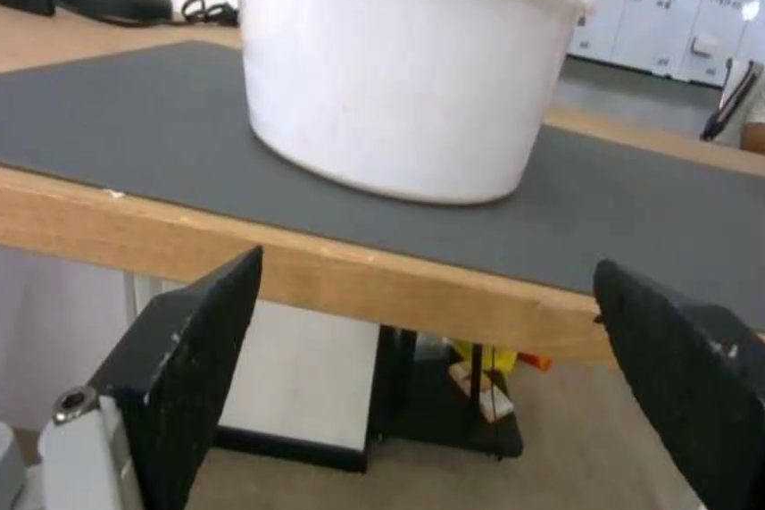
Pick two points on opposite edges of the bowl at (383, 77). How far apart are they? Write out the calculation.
True size: about 18.3 cm
Endpoints: (245, 77), (557, 77)
Size in the image = 557 - 245 = 312 px
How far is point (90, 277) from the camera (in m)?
0.915
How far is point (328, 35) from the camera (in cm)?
20.9
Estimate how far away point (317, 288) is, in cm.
19.2
